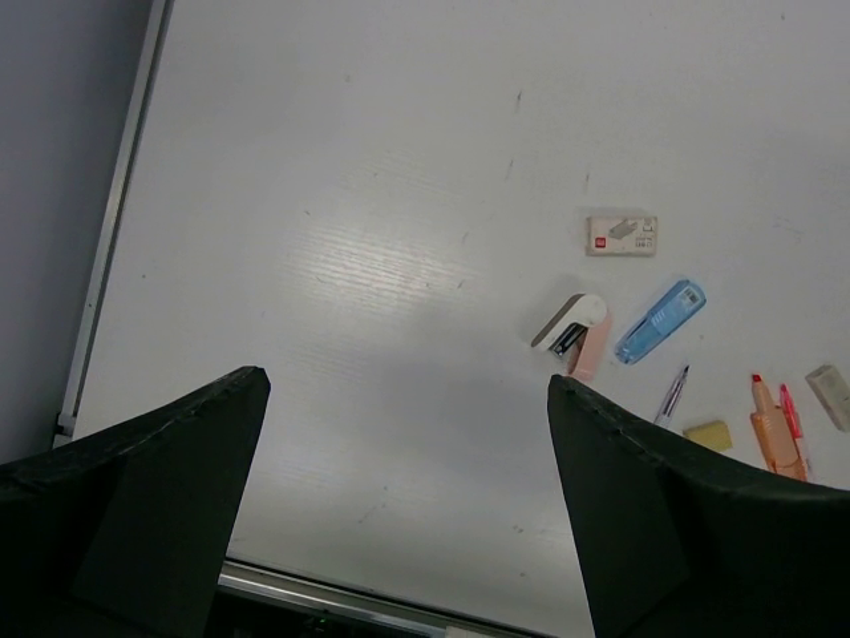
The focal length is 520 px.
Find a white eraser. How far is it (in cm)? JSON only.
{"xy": [627, 235], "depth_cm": 41.7}
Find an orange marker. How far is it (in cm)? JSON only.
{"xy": [774, 437], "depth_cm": 42.4}
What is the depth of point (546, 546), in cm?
44.2
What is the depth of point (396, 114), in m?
0.431
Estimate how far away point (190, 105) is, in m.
0.433
